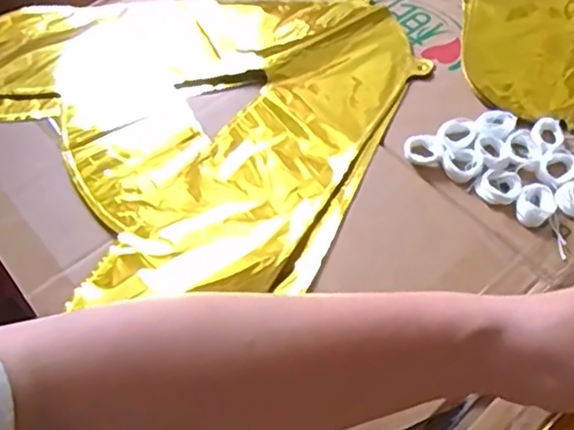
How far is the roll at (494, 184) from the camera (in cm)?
45.3
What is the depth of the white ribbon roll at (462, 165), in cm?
46.3
